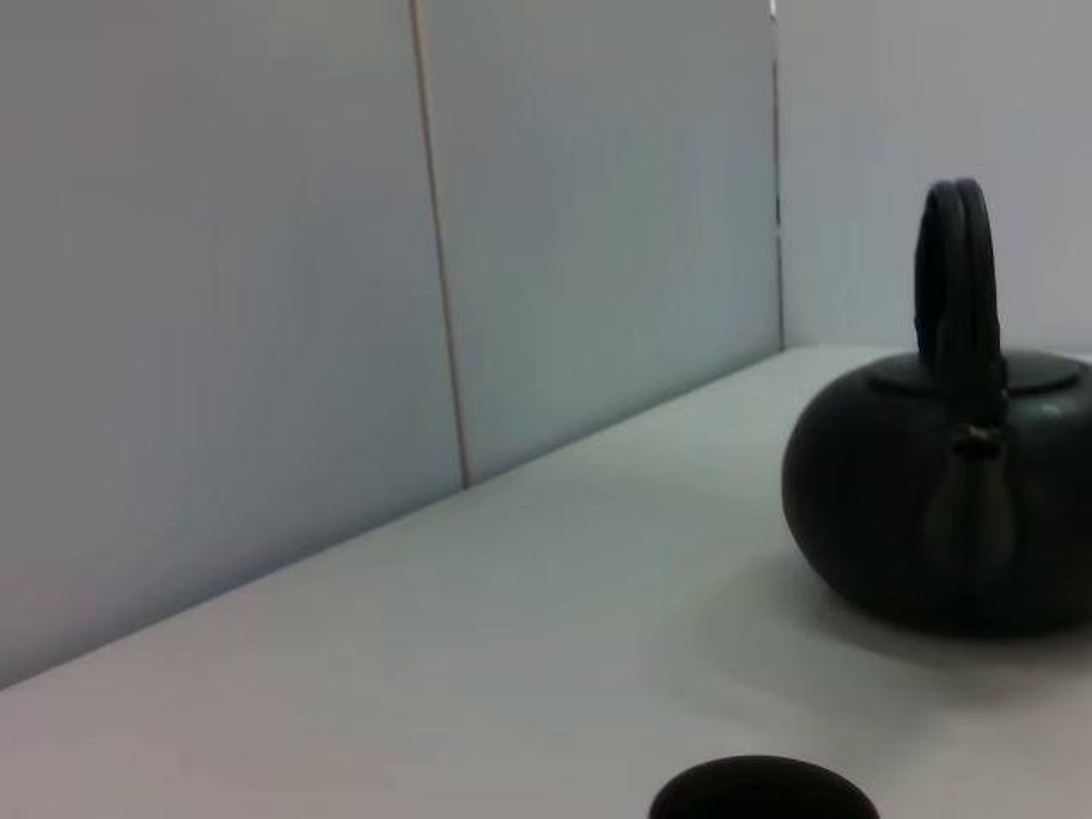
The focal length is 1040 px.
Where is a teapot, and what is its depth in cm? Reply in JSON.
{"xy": [947, 514], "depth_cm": 31.0}
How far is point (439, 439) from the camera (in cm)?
57.4
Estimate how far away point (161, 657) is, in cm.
41.5
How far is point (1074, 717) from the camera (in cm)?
30.9
